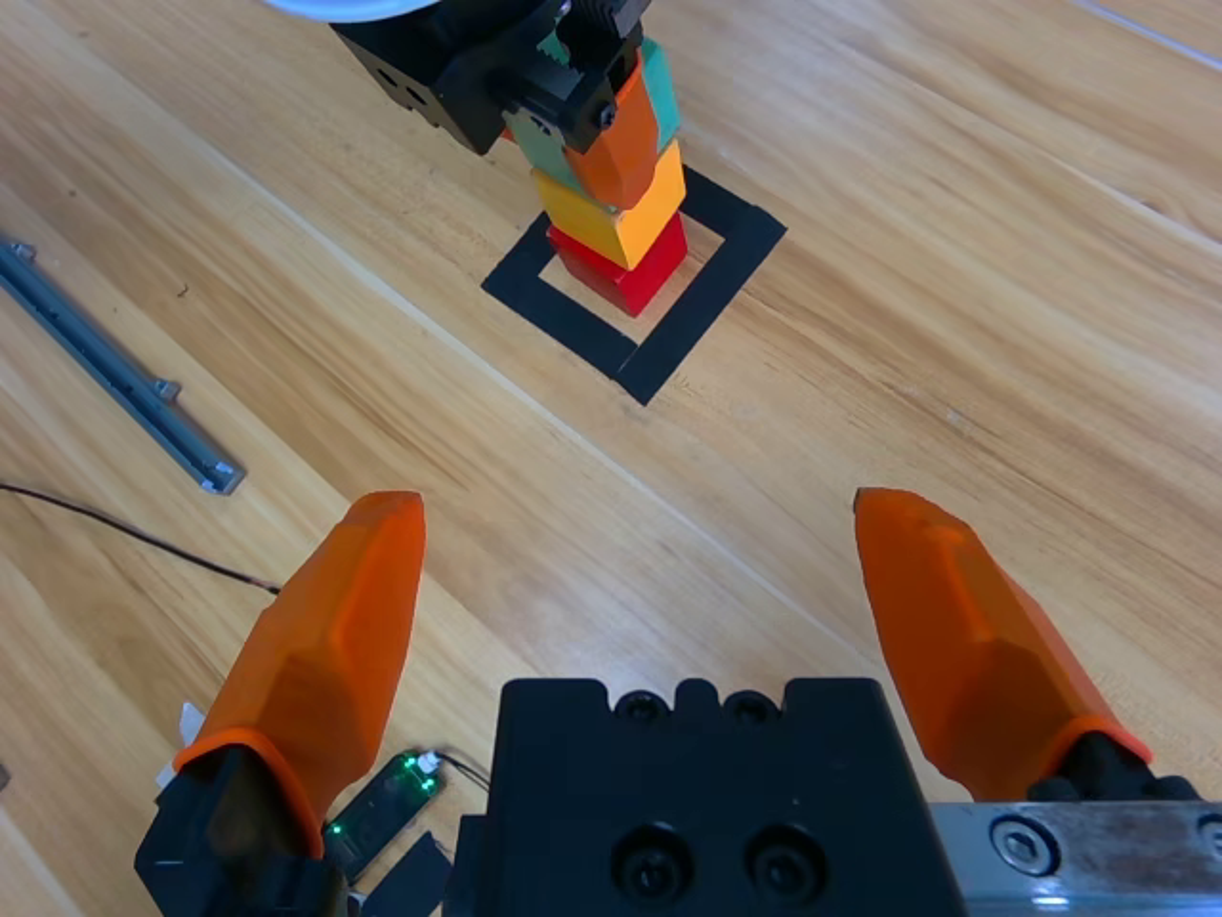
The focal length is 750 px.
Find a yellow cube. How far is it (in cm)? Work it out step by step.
Pixel: (621, 237)
Edge pixels: (557, 225), (682, 198)
Size in pixels = sqrt((682 - 557)**2 + (225 - 198)**2) = 128 px
True size ~ 4.9 cm
Depth = focal length * true size / size in pixels = 750 * 4.9 / 128 = 28.7 cm
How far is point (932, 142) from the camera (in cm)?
32.6
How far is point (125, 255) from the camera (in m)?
0.40
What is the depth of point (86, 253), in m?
0.41
